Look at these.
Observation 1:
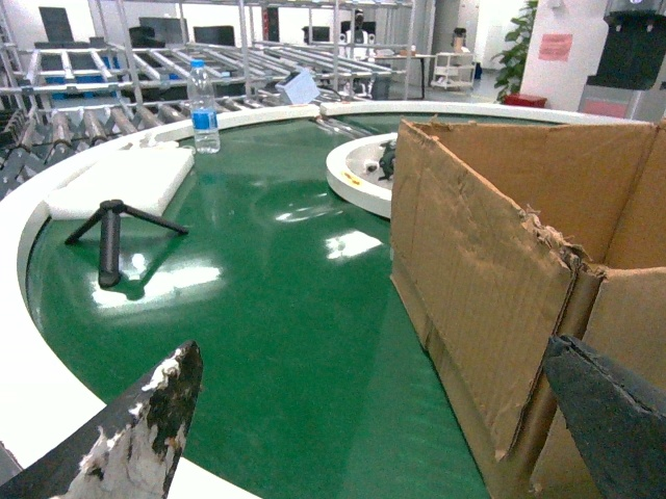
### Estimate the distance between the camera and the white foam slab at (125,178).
79.4 cm

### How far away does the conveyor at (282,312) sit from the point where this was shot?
48.6 cm

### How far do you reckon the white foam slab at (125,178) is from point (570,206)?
75.9 cm

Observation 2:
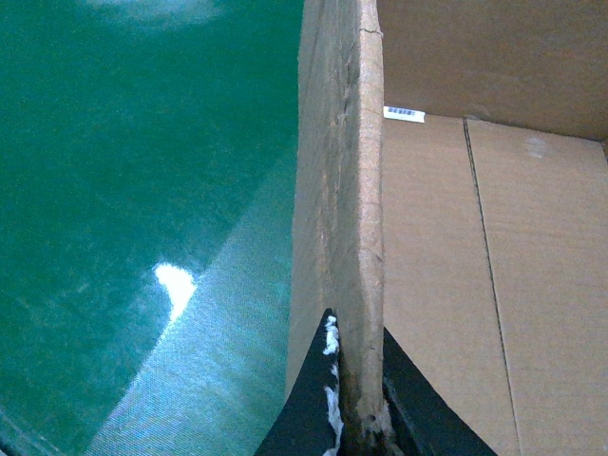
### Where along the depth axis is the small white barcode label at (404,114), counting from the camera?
34.5 cm

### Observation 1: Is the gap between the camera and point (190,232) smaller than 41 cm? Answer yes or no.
no

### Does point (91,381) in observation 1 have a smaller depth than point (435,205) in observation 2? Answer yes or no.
no

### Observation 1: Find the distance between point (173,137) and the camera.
115.4 cm

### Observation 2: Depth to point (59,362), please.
24.3 cm

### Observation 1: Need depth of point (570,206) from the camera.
52.2 cm

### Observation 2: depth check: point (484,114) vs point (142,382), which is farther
point (484,114)

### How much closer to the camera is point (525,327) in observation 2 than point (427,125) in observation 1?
17.6 cm

